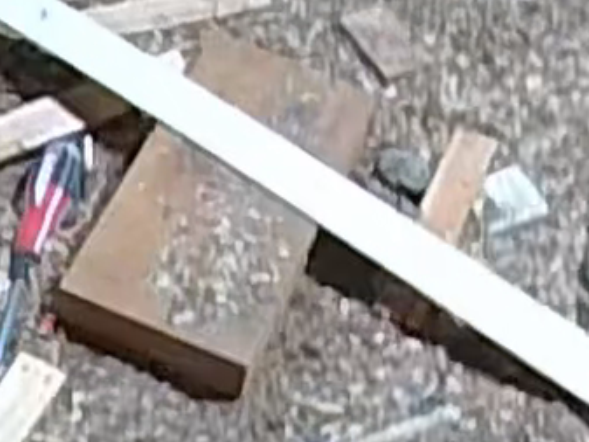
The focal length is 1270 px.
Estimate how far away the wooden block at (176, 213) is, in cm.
78.1
